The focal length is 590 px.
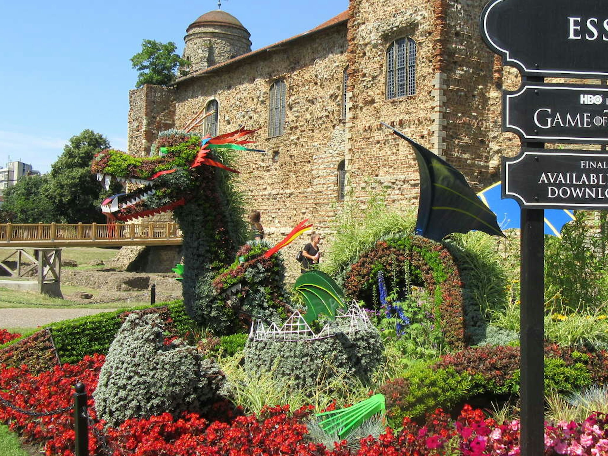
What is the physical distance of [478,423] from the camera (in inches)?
156

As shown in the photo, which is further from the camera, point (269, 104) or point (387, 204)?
point (269, 104)

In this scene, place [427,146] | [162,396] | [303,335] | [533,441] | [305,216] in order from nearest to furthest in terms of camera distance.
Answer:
[533,441], [162,396], [303,335], [427,146], [305,216]

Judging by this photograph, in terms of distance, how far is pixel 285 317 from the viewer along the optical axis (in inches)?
265

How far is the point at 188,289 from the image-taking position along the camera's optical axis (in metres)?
7.14

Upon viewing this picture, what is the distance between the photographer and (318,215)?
2232 centimetres

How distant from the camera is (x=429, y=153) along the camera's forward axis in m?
7.14

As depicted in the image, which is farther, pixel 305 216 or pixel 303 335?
pixel 305 216

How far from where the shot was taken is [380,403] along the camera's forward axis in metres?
5.24

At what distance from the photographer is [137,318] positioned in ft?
18.6

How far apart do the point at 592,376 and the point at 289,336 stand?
9.47 feet

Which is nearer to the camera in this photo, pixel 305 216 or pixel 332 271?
pixel 332 271

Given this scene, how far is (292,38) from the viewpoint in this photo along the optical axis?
76.9ft

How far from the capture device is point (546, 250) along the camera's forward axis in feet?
25.1

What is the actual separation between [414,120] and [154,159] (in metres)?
11.3

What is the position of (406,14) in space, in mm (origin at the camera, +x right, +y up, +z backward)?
(3017, 6302, -17045)

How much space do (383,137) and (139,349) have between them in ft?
45.3

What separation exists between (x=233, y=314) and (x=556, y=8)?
4.77m

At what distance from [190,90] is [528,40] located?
96.9ft

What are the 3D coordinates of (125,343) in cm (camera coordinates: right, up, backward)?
(-153, -100, -535)

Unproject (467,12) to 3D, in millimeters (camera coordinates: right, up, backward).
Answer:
(4721, 6235, -16519)

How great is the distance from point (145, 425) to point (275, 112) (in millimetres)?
21676

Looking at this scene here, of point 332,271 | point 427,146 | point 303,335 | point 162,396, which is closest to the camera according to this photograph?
point 162,396
